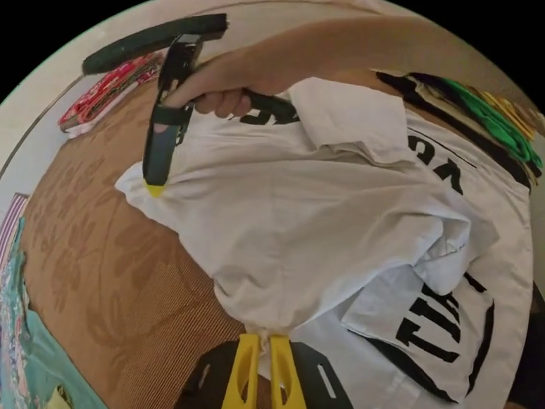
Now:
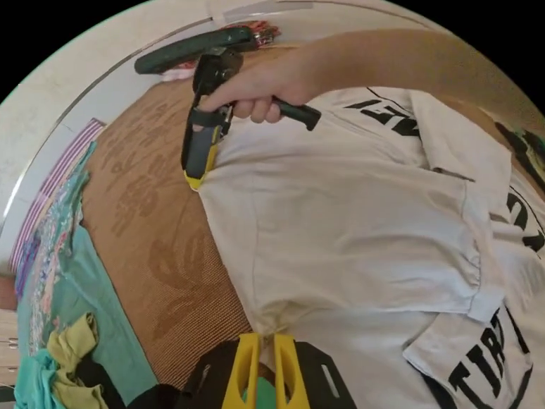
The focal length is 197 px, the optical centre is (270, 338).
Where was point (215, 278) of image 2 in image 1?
[134, 330]
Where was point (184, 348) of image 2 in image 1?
[131, 394]
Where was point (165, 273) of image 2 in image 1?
[101, 336]
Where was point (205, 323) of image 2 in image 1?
[138, 370]
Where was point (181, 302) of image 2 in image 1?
[118, 357]
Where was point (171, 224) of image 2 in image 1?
[95, 292]
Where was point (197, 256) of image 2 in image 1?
[118, 315]
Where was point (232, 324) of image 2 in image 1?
[157, 366]
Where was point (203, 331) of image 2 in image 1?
[139, 376]
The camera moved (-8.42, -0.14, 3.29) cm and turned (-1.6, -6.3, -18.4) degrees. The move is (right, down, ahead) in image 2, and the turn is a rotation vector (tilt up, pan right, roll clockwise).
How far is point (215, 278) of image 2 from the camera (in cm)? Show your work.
Same point in image 1: (134, 330)
Lens distortion: too large to triangulate
Depth ≈ 22.8 cm
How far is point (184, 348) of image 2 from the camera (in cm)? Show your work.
Same point in image 1: (131, 394)
Lens distortion: too large to triangulate
Depth ≈ 22.8 cm
